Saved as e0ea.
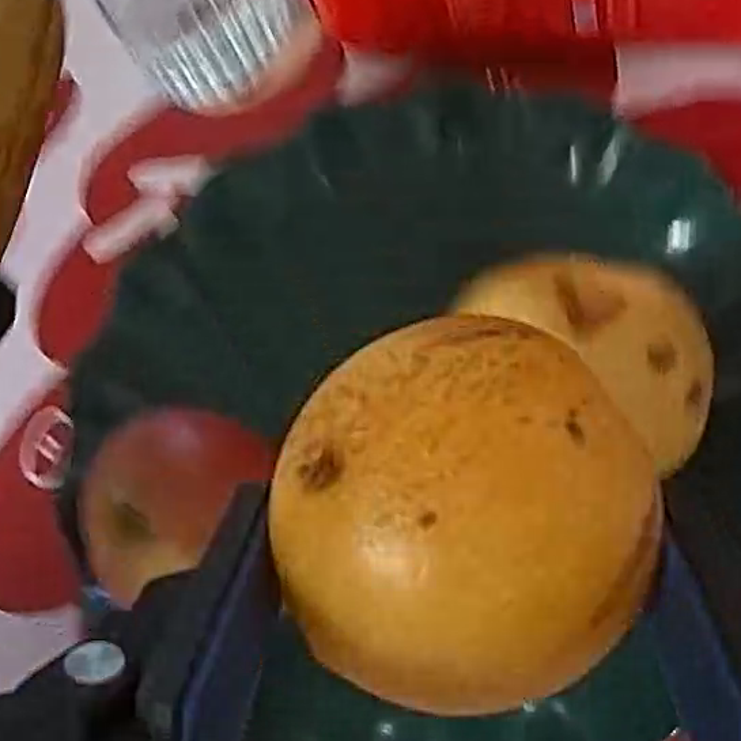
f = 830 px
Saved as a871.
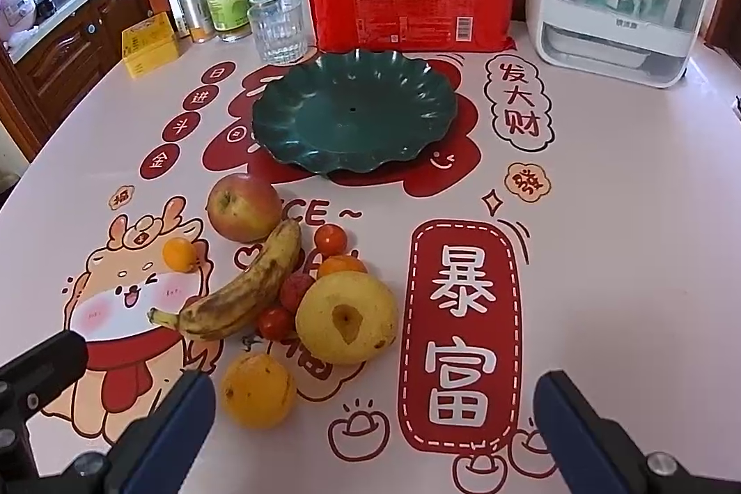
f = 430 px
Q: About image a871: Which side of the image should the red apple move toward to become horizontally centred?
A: Right
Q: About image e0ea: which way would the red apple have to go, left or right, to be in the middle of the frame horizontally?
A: Right
